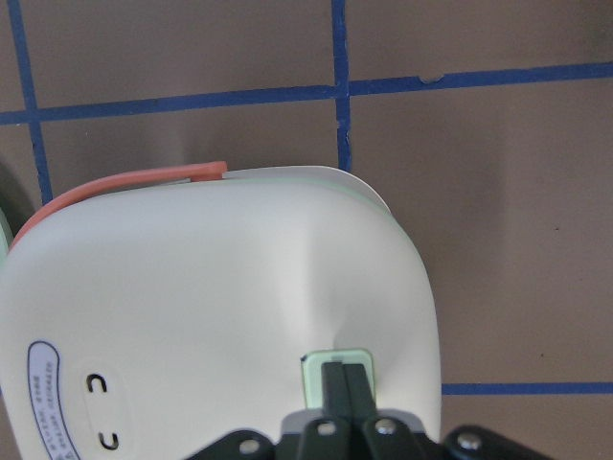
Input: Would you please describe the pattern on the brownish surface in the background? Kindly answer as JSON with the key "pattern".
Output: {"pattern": "blue lines crossing to form a grid"}
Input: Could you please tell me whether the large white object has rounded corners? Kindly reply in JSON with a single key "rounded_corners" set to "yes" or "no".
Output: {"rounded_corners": "yes"}
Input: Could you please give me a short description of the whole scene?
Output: A large white object with a reddish curved strip along its top edge and a small pale green piece near its lower right sits on a brownish surface marked with blue lines. Its lower left has an oval label with small writing and two small dark curved marks. Part of a black gripper is visible at the bottom of the photo.
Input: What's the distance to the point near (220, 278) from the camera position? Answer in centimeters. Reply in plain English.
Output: The point near (220, 278) has a depth from the camera of 16.4 centimetres.
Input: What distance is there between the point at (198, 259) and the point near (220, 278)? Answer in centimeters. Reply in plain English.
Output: Going straight from the point at (198, 259) to the point near (220, 278) covers 1.1 centimetres.
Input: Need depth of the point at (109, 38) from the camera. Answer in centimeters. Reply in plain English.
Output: The distance from the camera to the point at (109, 38) is 32.4 centimetres.
